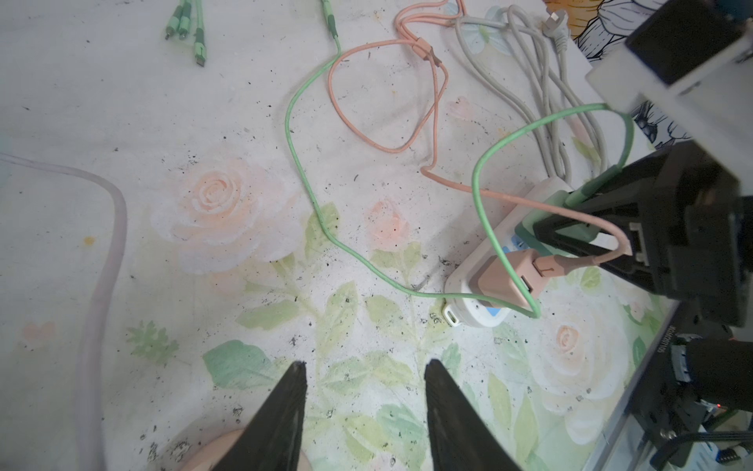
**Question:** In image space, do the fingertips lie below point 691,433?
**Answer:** No.

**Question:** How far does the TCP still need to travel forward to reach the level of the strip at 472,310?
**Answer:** About 110mm.

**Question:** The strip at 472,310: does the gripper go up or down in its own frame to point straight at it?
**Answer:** Down.

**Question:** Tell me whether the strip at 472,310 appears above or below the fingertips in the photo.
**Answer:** Above.

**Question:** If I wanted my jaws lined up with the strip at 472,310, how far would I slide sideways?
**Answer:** Right by 92mm.

